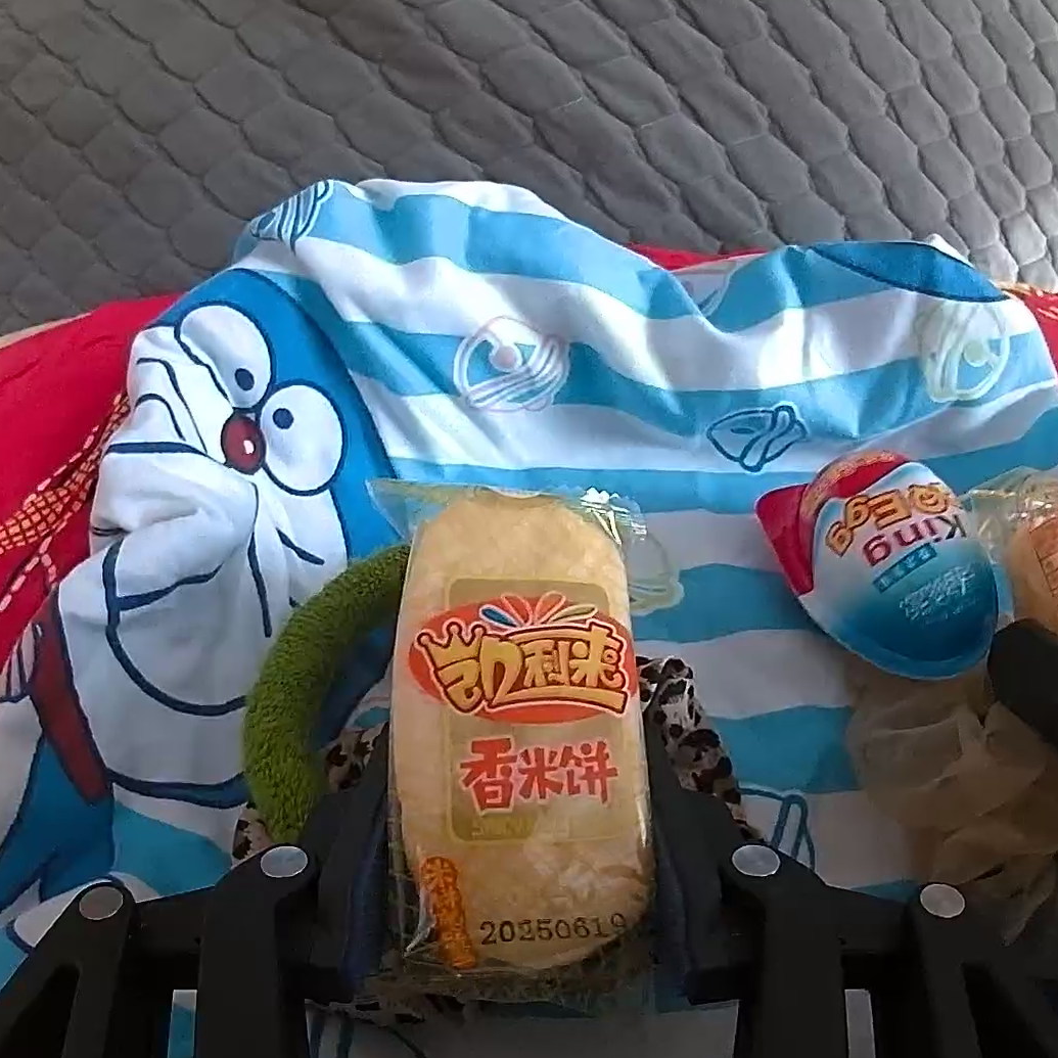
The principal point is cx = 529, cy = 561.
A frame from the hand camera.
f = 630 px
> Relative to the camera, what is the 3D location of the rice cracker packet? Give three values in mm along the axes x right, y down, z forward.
0, 19, 102
